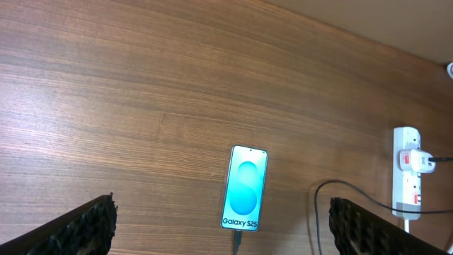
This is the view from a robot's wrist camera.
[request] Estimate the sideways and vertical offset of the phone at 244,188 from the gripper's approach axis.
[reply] Right 3.2 centimetres; down 20.8 centimetres.
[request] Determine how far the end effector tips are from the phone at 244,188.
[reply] 32.9 centimetres.
